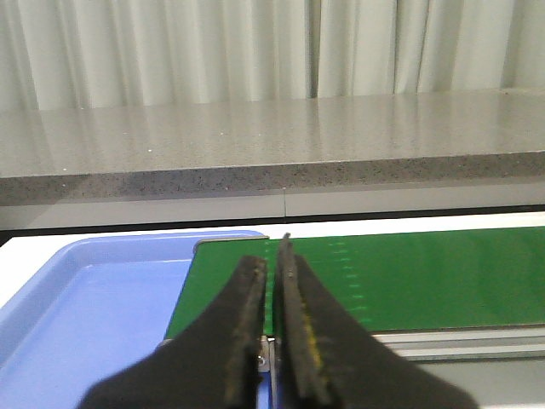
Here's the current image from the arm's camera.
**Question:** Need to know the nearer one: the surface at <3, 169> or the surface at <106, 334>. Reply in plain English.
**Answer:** In this photo, of the surface at <3, 169> and the surface at <106, 334>, the one closer to the camera is the surface at <106, 334>.

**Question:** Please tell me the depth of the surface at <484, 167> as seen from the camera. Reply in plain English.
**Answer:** From the viewpoint of this photo, the surface at <484, 167> is 23.6 inches away.

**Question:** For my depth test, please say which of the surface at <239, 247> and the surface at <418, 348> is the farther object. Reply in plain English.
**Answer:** From the camera's viewpoint, the farther of the surface at <239, 247> and the surface at <418, 348> is the surface at <239, 247>.

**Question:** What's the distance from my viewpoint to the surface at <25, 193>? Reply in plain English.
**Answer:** The distance between the lens and the surface at <25, 193> is 24.4 inches.

